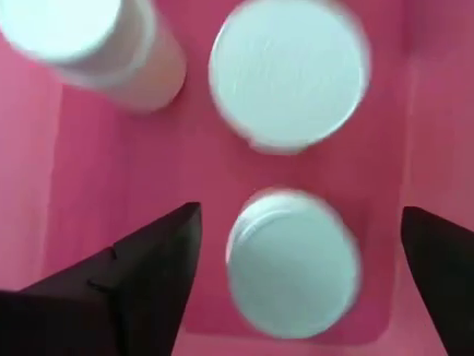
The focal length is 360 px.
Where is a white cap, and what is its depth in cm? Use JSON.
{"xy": [293, 262], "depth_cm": 9.4}
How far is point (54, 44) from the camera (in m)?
0.09
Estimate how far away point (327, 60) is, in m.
0.10
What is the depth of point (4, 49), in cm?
16.5
